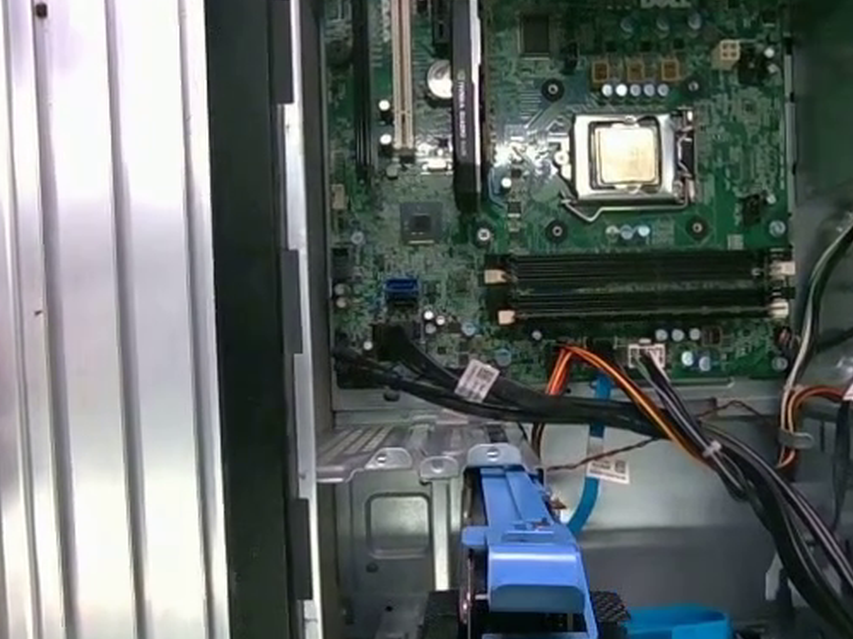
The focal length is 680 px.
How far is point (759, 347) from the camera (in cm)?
36.4
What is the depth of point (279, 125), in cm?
20.4
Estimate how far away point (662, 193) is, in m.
0.358
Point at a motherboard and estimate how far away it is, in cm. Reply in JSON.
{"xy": [558, 166], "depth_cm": 35.8}
